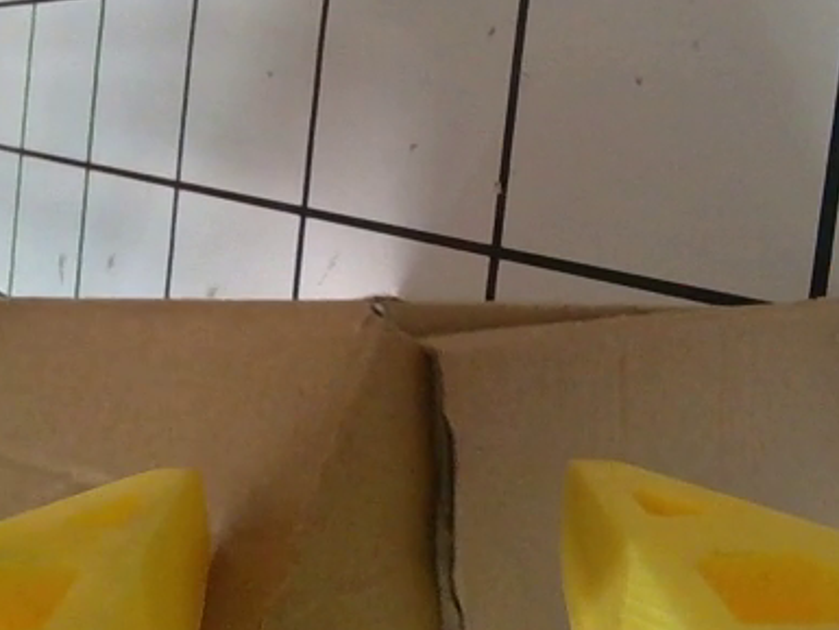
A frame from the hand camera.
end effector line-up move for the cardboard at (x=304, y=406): Left 9mm, up 5mm
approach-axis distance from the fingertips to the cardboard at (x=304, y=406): 10mm
